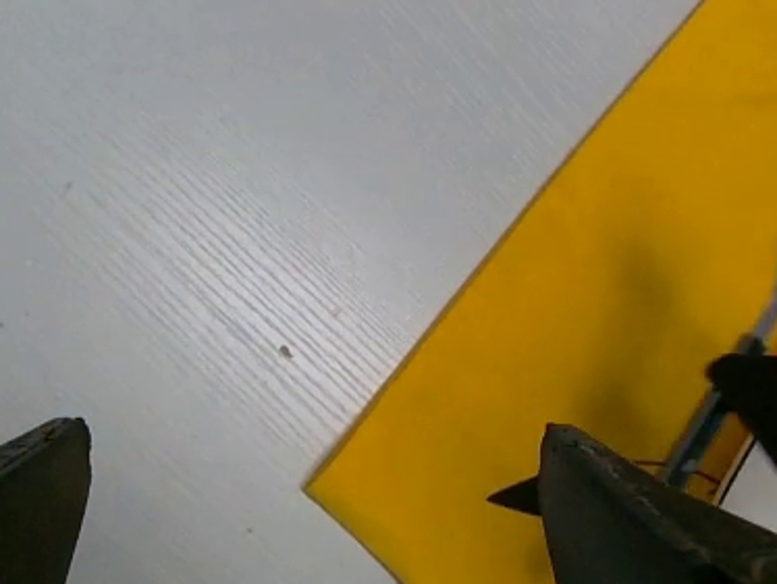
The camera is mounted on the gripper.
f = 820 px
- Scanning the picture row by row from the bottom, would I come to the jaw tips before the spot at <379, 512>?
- no
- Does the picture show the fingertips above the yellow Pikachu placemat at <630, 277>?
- no
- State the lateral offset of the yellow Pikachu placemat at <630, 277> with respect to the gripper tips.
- 6.0 in right
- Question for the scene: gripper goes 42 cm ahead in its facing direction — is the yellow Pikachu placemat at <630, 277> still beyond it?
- no
